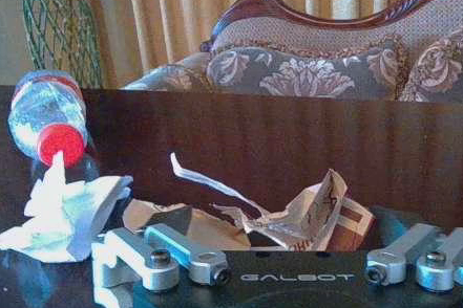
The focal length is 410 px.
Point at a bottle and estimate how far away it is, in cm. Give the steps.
Position in the image: (47, 117)
Opposite edges: (8, 118), (84, 118)
Apparent size = 84 - 8 = 76 px
Actual size ≈ 5.9 cm
Depth = focal length × actual size / apparent size = 410 × 5.9 / 76 = 31.8 cm
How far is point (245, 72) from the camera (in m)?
1.443
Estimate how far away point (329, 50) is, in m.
1.477
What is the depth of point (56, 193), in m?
0.228
